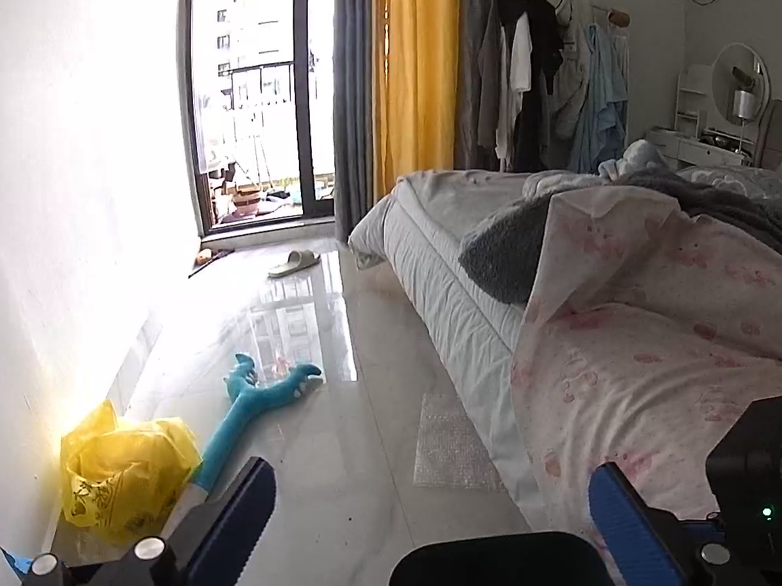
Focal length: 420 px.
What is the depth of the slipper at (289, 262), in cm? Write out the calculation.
True span ~ 21.7 cm
Edge pixels: (268, 271), (315, 253)
Span in pixels = sqrt((315 - 268)**2 + (271 - 253)**2) = 50 px
Depth = focal length * true span / span in pixels = 420 * 21.7 / 50 = 182.3 cm
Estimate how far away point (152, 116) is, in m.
1.212
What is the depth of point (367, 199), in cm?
186.9
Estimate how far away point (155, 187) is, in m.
1.316
